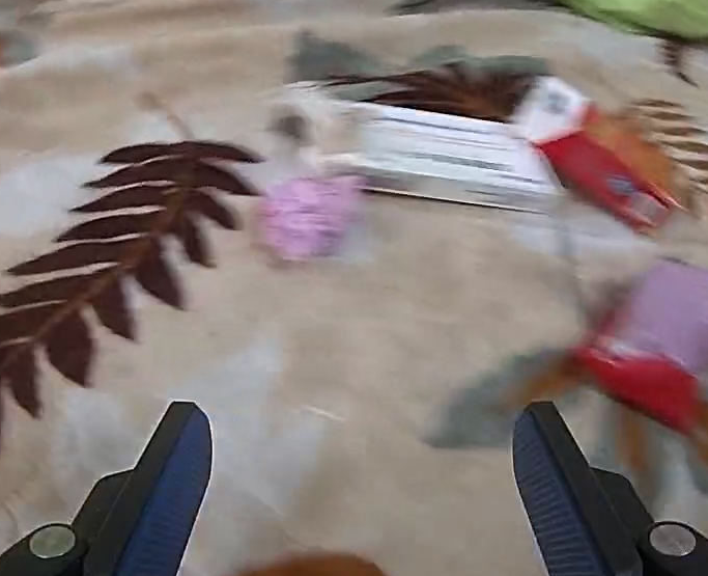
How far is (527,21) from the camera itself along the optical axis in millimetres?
417

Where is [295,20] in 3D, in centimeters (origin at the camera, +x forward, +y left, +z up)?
(33.0, 3.3, 14.7)

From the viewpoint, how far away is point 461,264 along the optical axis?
0.820 ft

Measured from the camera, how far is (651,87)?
409mm

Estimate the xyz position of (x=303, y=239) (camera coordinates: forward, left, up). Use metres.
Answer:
(0.219, 0.018, 0.017)

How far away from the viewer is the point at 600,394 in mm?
226

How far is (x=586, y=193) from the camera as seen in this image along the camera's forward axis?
30.0cm

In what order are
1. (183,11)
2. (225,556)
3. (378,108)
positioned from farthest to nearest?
(183,11) > (378,108) > (225,556)

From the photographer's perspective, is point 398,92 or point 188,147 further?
point 398,92

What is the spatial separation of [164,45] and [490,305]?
195 mm

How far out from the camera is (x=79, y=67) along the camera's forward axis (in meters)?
0.259

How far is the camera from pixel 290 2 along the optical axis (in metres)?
0.341

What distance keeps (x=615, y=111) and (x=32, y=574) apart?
390 millimetres

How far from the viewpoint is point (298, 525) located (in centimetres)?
16.9

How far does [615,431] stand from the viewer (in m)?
0.218

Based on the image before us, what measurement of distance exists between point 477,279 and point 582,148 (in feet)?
0.305

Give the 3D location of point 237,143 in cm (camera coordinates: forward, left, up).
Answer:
(25.6, 4.8, 5.9)

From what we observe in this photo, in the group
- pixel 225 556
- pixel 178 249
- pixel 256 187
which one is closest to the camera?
pixel 225 556

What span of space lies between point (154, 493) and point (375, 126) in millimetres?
207

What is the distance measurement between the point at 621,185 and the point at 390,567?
0.206 meters

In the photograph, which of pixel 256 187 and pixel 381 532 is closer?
pixel 381 532

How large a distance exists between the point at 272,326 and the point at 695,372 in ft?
0.518

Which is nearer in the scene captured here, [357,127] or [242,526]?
[242,526]
